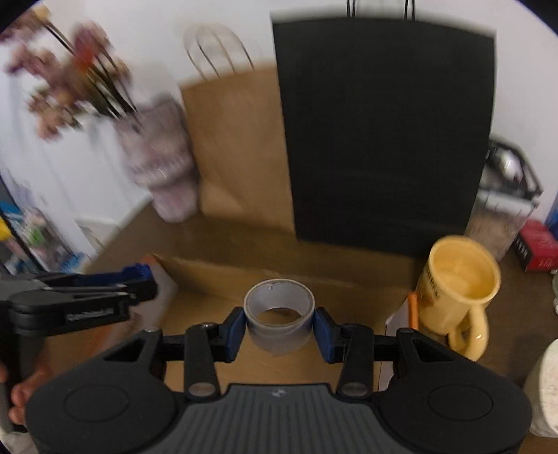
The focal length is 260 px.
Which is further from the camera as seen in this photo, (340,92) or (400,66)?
(340,92)

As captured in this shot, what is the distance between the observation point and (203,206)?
0.504m

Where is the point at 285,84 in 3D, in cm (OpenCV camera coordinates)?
(0.7, -19.4, 25.6)

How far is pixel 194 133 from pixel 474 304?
0.490 metres

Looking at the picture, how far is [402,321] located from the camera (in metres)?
0.231

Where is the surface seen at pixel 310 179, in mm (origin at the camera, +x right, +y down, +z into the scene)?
(40, -96, 335)

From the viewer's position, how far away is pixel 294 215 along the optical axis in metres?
0.388

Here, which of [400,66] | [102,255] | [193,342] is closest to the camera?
[193,342]

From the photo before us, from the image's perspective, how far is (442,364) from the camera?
0.060 metres

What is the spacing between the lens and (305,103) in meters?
0.265

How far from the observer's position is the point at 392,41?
0.177m

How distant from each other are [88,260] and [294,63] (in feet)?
5.164

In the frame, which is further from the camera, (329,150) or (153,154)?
(153,154)

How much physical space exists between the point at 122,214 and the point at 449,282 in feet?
3.104

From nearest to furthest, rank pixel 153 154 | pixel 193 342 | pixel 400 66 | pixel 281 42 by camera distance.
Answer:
pixel 193 342 < pixel 400 66 < pixel 281 42 < pixel 153 154

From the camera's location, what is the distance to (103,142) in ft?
1.860

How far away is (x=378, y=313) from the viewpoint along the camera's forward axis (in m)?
0.273

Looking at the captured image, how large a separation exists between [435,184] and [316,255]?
0.658 feet

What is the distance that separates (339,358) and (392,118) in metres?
0.255

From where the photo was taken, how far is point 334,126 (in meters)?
0.273

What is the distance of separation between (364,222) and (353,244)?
0.046 meters

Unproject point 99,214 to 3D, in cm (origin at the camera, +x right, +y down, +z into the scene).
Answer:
(-73.4, -15.0, 86.0)
